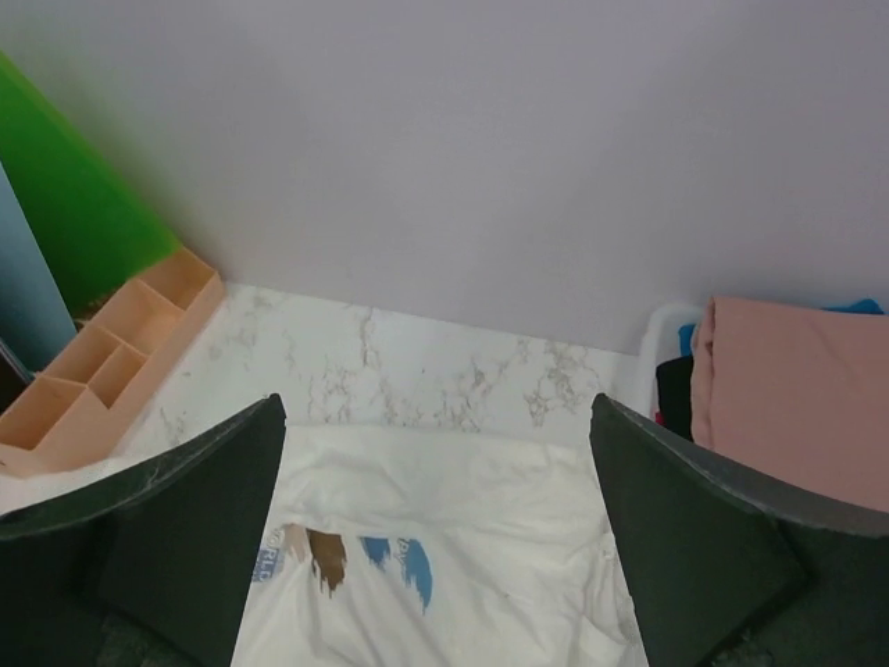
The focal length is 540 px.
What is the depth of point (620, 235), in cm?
57.4
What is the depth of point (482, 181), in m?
0.570
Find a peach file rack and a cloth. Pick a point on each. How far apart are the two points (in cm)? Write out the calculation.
Peach file rack: pixel (81, 403), depth ≈ 56.1 cm
Cloth: pixel (788, 381), depth ≈ 51.2 cm
Offset across the image ≈ 70.7 cm
Depth offset = 56.1 − 51.2 = 4.9 cm
Total distance = √(offset across the image² + depth offset²) = √(70.7² + 4.9²) = 70.9 cm
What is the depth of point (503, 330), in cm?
72.6
